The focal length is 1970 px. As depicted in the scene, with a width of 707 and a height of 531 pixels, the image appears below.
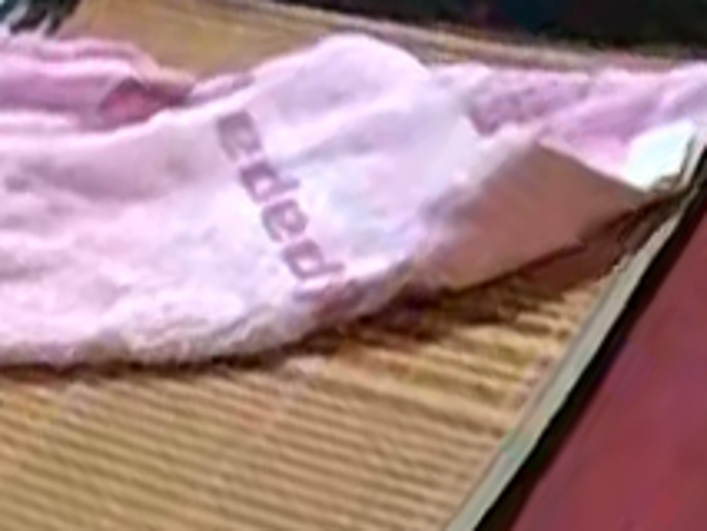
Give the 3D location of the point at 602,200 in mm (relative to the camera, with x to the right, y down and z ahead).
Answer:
(81, -21, 636)

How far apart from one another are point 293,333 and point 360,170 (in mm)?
77

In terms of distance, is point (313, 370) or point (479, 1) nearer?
point (313, 370)

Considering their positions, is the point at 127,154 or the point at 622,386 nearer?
the point at 622,386

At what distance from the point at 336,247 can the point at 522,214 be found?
7.4cm

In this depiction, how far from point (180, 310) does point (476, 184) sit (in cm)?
11.0

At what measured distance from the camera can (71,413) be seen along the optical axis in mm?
649

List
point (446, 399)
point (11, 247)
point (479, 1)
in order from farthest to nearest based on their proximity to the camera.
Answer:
point (479, 1), point (11, 247), point (446, 399)

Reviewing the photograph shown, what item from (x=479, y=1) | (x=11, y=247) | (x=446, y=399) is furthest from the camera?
(x=479, y=1)

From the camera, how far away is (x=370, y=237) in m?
0.671

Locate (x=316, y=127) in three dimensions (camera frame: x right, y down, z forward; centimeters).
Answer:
(-1.3, -5.1, 72.7)

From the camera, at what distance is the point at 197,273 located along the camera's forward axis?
2.226ft

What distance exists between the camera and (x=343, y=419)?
2.060ft

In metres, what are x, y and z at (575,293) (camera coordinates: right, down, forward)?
(0.071, 0.009, 0.630)

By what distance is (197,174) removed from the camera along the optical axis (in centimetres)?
71.6

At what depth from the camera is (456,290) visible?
2.093ft

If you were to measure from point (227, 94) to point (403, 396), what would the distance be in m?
0.168

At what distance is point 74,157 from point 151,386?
0.116 meters

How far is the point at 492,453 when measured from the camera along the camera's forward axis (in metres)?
0.598

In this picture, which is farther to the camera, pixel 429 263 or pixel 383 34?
pixel 383 34

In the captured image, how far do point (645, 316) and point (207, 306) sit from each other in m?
0.147

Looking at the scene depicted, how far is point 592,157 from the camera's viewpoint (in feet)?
2.185

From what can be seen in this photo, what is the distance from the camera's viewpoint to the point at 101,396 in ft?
2.142
